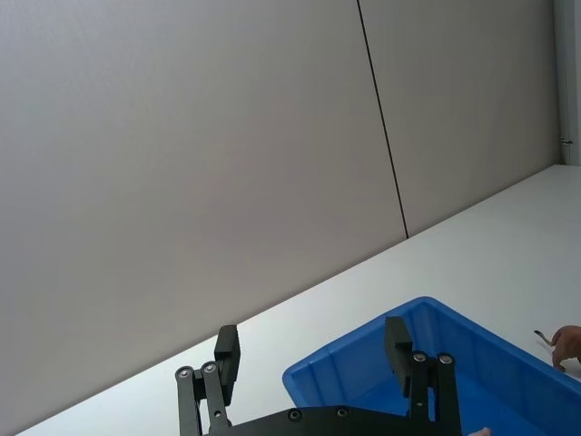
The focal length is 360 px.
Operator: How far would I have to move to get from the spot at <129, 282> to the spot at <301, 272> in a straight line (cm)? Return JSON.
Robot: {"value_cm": 26.8}
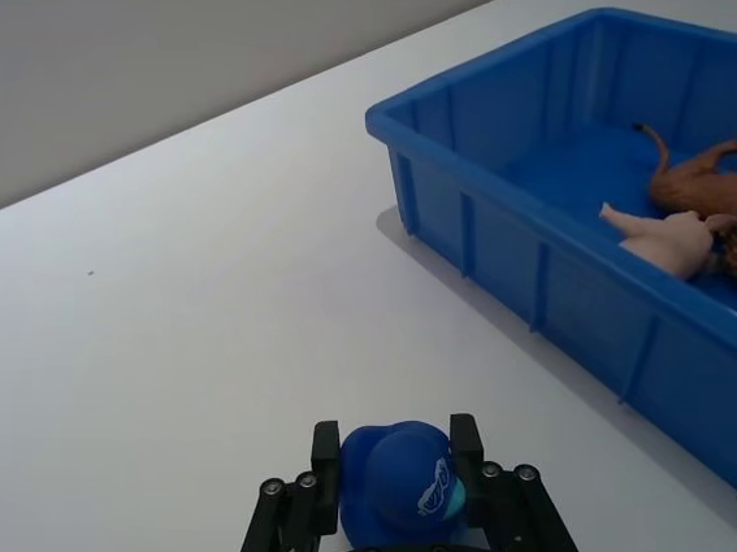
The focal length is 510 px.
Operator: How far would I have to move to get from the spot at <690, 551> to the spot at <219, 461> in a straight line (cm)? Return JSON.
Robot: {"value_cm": 17.2}
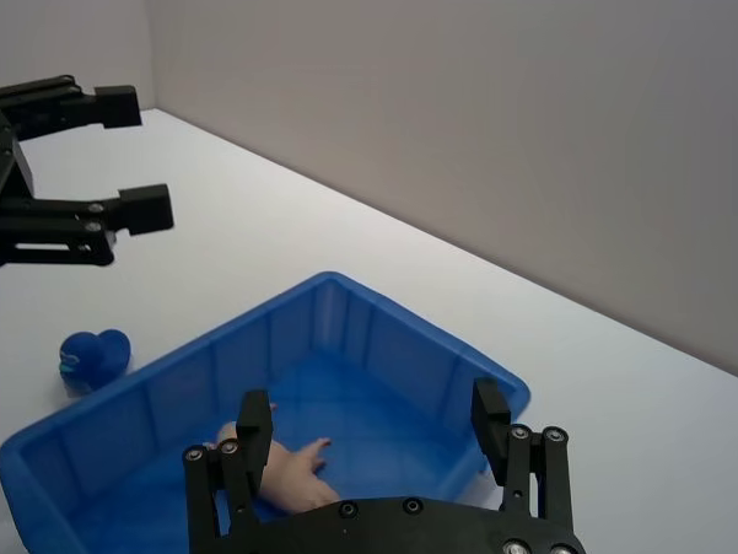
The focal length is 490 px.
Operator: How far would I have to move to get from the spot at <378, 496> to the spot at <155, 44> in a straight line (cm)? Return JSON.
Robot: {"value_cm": 82.7}
